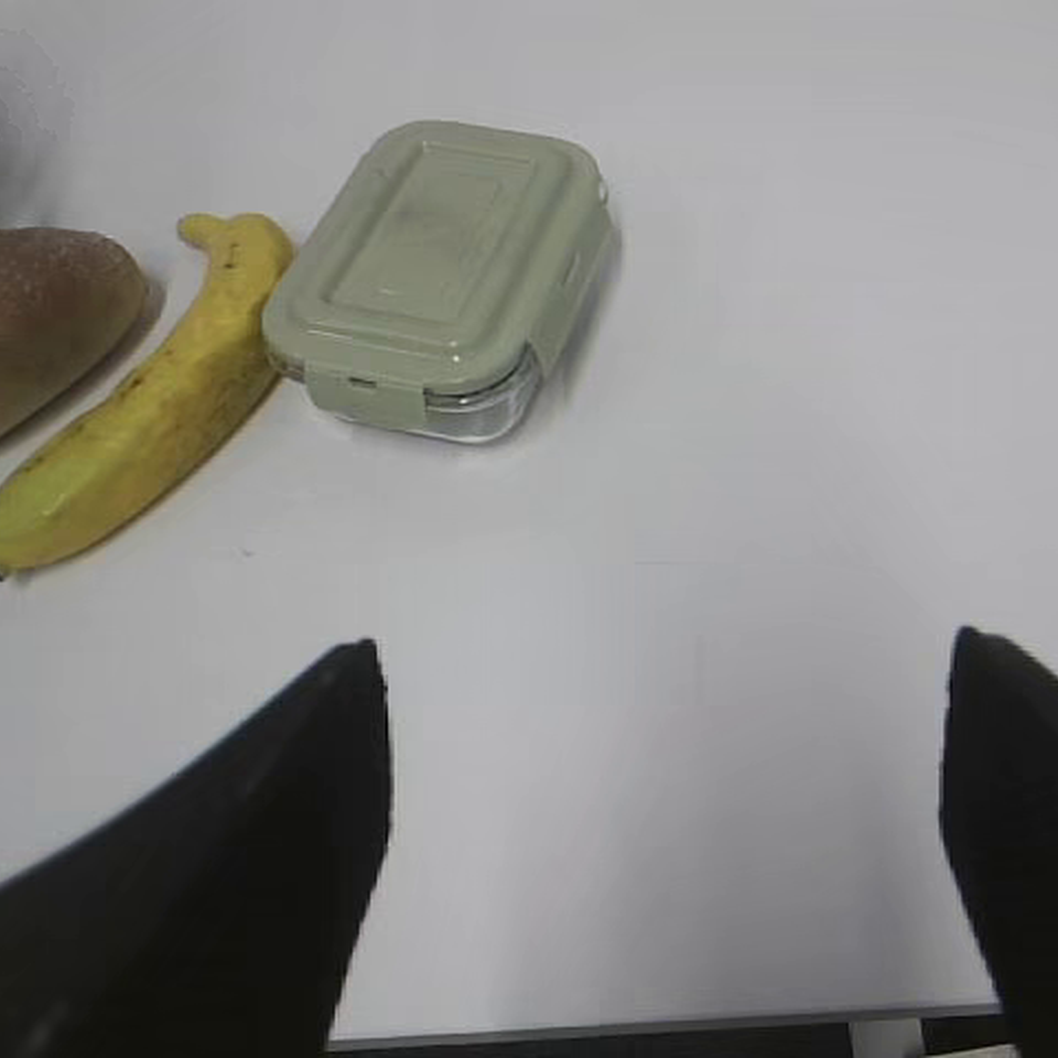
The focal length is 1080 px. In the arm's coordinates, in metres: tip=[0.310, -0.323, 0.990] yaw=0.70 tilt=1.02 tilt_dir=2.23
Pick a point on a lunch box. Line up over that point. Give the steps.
Lunch box: pixel (439, 276)
Where the gripper would land: (608, 1022)
Error right in the picture ~ -0.067 m
Error up in the picture ~ 0.245 m
Picture right, in the arm's axes = (cos(yaw), sin(yaw)) = (cos(0.70), sin(0.70)) = (0.765, 0.644)
Picture up, in the arm's axes = (-sin(yaw), cos(yaw)) = (-0.644, 0.765)
Move = error right * picture right + error up * picture up = -0.067 * (0.765, 0.644) + 0.245 * (-0.644, 0.765) = (-0.209, 0.144) m
Target = tip + move = (0.310, -0.323) + (-0.209, 0.144) = (0.101, -0.179) m
Distance to move = sqrt((-0.209)**2 + 0.144**2) = 0.254 m
Lined up already (within 0.02 m)? 0.254 >= 0.02, so no
